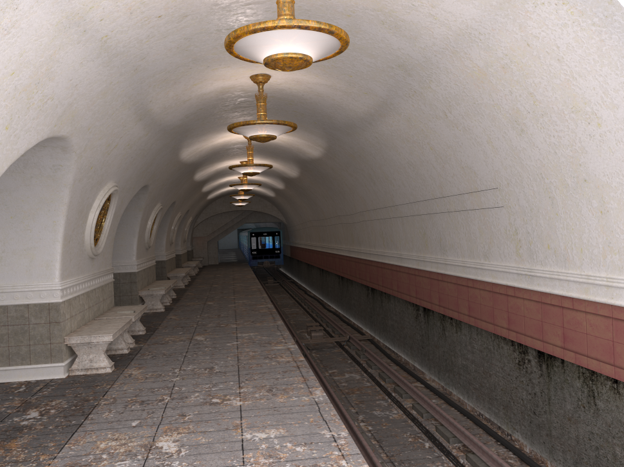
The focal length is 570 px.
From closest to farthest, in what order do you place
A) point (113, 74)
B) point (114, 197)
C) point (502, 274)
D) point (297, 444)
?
1. point (297, 444)
2. point (113, 74)
3. point (502, 274)
4. point (114, 197)

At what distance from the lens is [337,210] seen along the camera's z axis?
1681cm

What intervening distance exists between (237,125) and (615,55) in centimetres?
494

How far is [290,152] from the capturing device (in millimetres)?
14746

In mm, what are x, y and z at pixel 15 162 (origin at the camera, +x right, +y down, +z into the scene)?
(-3436, -824, 6625)

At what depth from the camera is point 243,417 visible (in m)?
5.46

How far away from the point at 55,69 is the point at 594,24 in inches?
166

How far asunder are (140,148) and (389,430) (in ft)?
19.0

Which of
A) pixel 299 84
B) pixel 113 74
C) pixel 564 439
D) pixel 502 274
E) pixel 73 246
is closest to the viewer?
pixel 113 74

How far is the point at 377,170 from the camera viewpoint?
11.0 meters

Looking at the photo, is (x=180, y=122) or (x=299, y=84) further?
(x=180, y=122)

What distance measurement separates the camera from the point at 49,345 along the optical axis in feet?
24.1

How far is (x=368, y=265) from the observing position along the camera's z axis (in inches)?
567

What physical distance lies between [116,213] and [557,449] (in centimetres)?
787

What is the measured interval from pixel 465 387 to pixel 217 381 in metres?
4.08

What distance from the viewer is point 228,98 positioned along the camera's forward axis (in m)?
9.28

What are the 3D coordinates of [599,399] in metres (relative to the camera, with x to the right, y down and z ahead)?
(2.81, 1.62, 5.56)

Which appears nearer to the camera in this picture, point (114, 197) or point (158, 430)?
point (158, 430)

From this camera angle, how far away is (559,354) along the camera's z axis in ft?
19.8

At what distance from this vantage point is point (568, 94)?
4.81 metres

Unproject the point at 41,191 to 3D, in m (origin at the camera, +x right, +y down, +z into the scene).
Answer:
(-3.32, -0.52, 7.02)

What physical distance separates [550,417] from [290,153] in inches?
394

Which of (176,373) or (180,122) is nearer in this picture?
(176,373)
